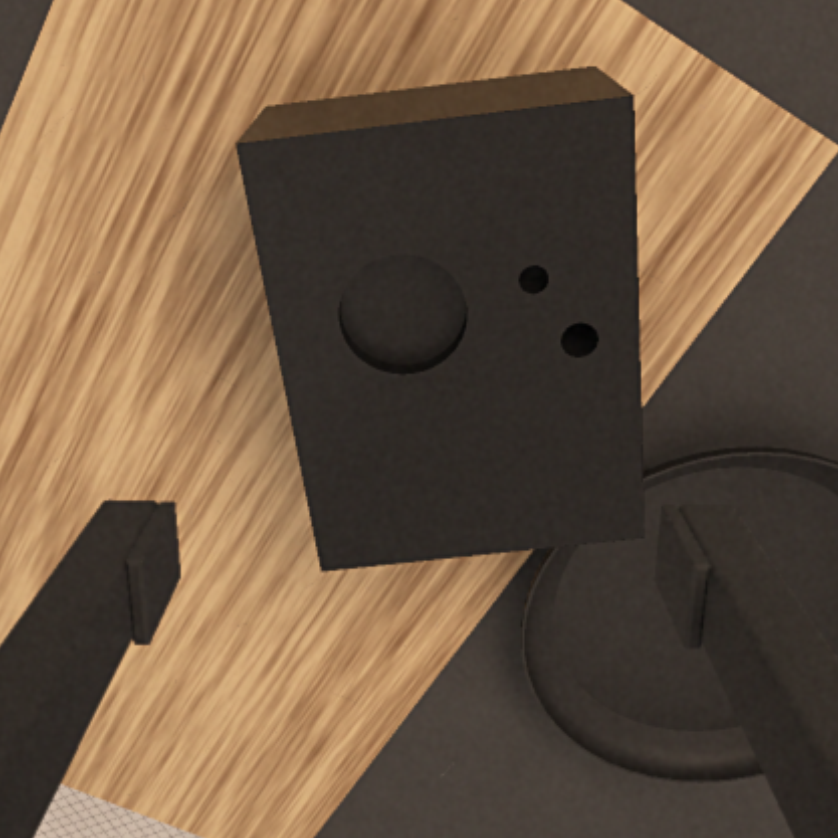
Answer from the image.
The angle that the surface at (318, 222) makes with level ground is 0°.
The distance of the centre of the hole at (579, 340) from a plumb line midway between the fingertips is 0.097 metres.
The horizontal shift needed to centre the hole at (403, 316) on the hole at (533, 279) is 0.053 metres.
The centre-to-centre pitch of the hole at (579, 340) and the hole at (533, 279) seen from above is 0.032 metres.
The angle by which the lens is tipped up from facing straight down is 28°.
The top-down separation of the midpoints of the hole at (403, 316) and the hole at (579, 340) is 0.071 metres.
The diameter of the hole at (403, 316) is 0.051 metres.
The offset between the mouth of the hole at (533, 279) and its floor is 0.015 metres.
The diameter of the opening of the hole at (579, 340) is 0.015 metres.
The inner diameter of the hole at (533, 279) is 0.012 metres.
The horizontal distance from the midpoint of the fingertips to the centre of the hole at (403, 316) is 0.061 metres.
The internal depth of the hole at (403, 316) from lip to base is 0.009 metres.
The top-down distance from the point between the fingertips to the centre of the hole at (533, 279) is 0.065 metres.
